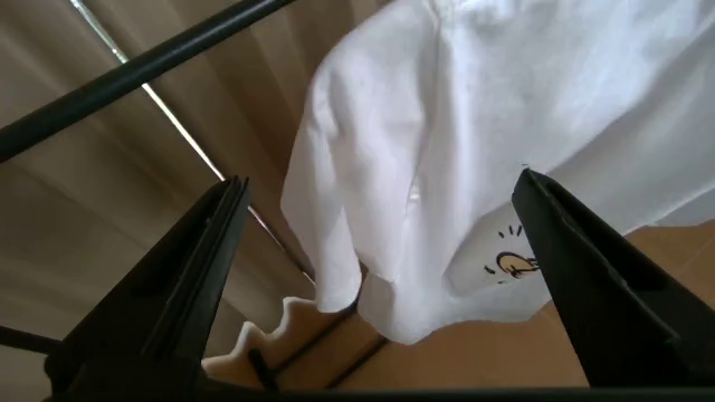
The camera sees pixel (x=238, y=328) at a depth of 129.5 cm.
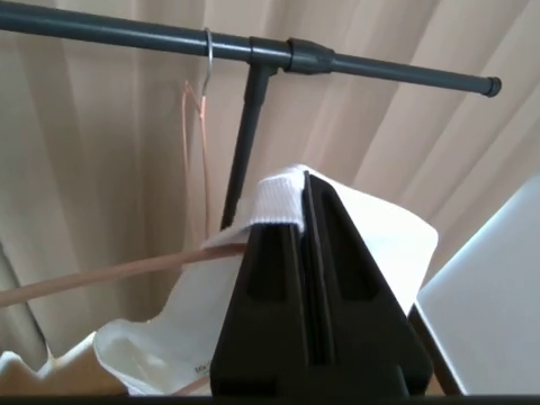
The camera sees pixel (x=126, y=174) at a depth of 77.4 cm.
